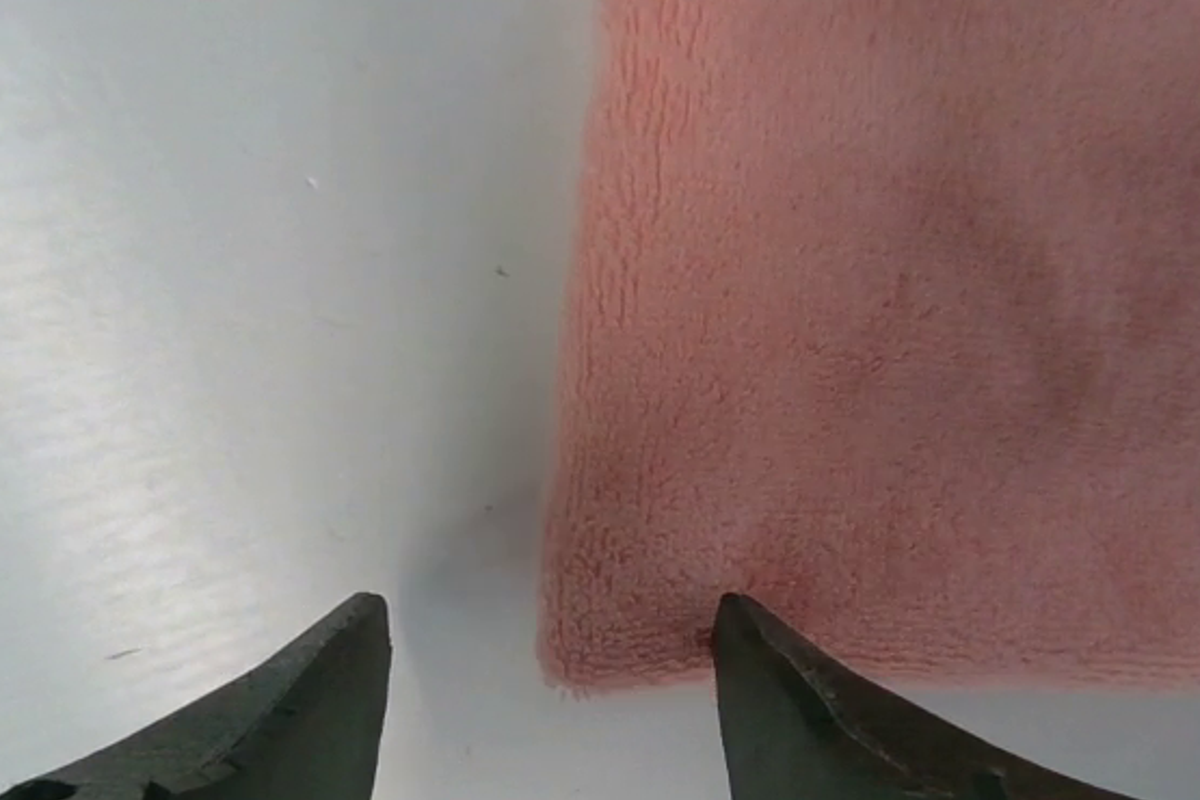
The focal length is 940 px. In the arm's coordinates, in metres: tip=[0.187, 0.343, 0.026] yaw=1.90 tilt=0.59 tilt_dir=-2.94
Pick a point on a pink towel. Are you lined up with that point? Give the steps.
Pink towel: pixel (1015, 379)
Where the gripper would land: (543, 572)
Gap right in the image ≈ 0.079 m
Gap up in the image ≈ 0.035 m
Image right, in the arm's axes = (cos(yaw), sin(yaw)) = (cos(1.90), sin(1.90)) = (-0.323, 0.946)
Image up, in the arm's axes = (-sin(yaw), cos(yaw)) = (-0.946, -0.323)
Move = gap right × image right + gap up × image up = 0.079 × (-0.323, 0.946) + 0.035 × (-0.946, -0.323) = (-0.059, 0.063) m
Goal = tip + move = (0.187, 0.343) + (-0.059, 0.063) = (0.128, 0.406) m
Distance to move = √((-0.059)² + 0.063²) = 0.086 m
Lined up (within 0.02 m)? 0.086 ≥ 0.02, so no
